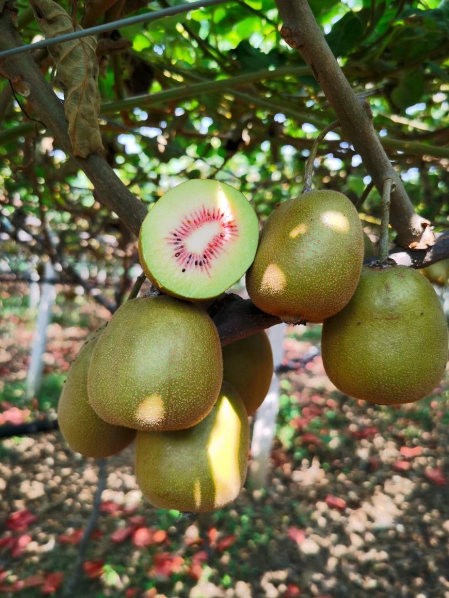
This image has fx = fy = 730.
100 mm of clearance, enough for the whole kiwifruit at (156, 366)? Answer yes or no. yes
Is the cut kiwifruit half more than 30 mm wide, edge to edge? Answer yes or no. yes
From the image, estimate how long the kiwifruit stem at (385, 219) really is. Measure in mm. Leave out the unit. 34
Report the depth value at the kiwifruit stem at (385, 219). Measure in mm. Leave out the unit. 299
